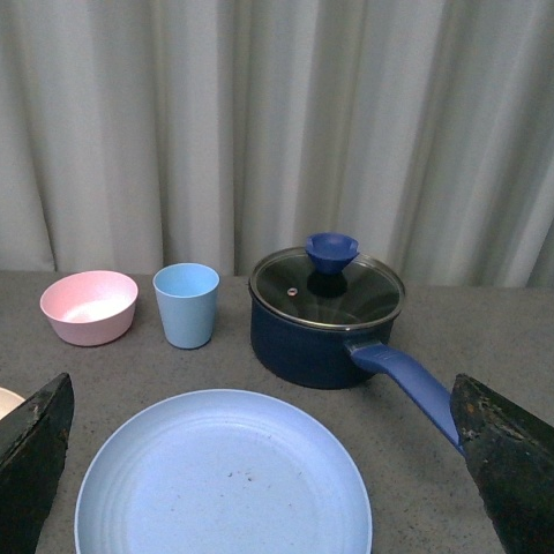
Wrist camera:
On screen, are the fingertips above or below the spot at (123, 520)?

above

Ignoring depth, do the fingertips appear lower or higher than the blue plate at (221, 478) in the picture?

higher

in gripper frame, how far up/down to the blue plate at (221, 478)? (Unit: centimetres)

down 28 centimetres

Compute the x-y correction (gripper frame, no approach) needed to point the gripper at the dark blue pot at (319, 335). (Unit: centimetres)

right 9 centimetres and down 20 centimetres

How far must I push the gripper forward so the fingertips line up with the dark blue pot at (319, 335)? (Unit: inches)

12 inches

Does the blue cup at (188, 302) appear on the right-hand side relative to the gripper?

no

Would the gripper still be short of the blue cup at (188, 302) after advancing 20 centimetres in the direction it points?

yes

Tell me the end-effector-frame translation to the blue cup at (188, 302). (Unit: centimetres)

left 4 centimetres, down 21 centimetres and forward 36 centimetres

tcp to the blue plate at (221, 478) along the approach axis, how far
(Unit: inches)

7 inches

